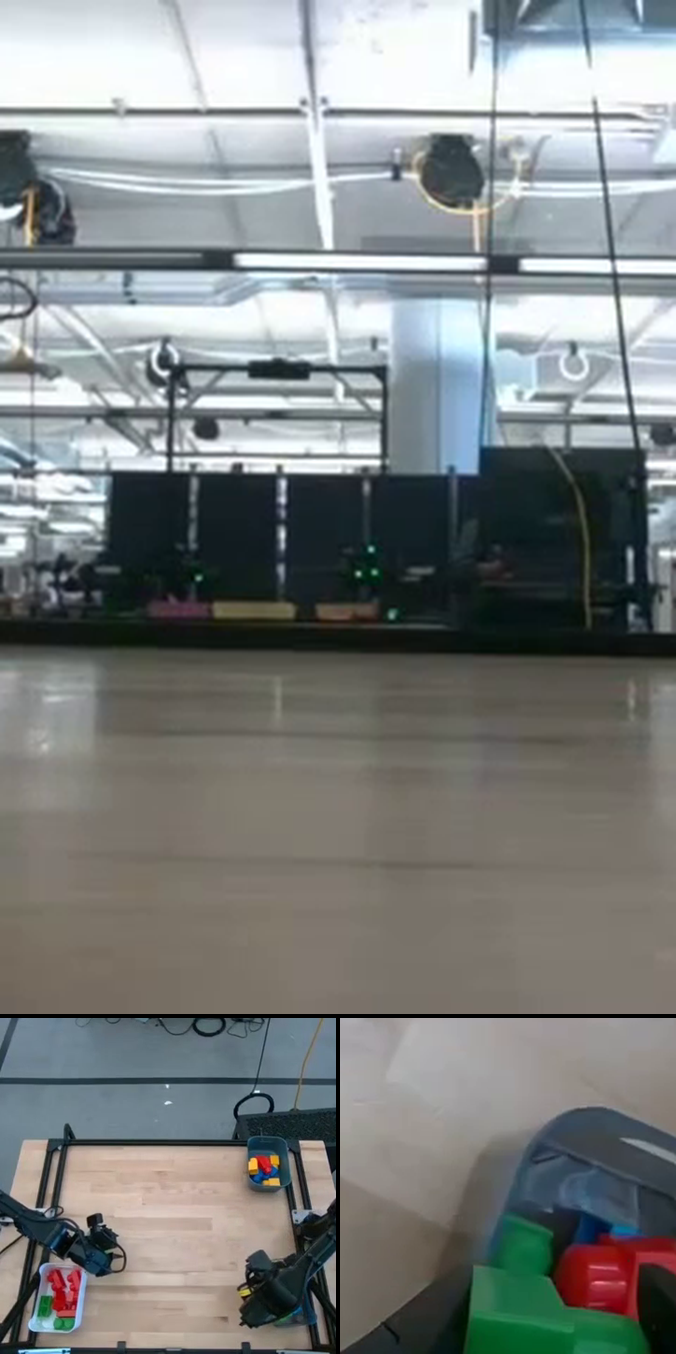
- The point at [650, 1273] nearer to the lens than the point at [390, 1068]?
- yes
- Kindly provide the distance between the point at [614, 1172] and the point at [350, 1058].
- 136 millimeters
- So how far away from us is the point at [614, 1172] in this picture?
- 243 millimeters
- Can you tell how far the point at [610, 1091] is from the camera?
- 243 millimeters
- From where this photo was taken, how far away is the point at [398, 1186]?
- 219 millimeters
